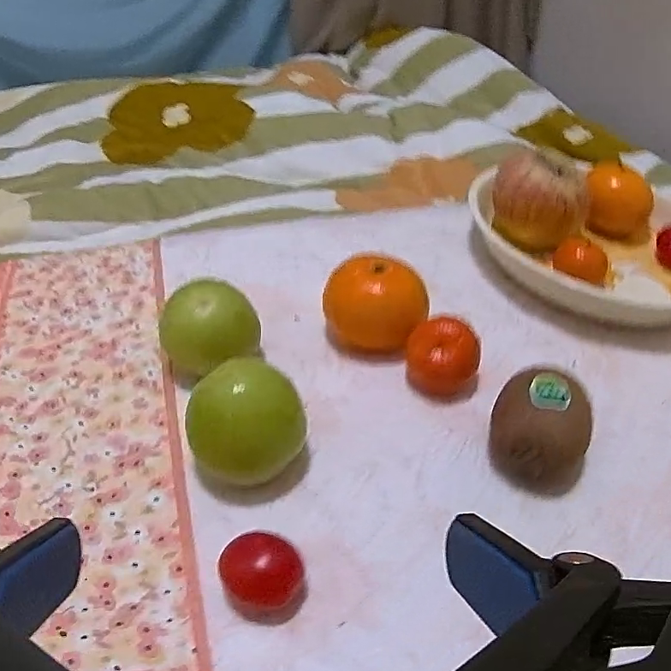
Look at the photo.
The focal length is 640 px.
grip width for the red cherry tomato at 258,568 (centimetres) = 3.3
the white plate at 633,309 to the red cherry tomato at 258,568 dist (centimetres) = 25.9
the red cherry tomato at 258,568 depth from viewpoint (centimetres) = 23.3
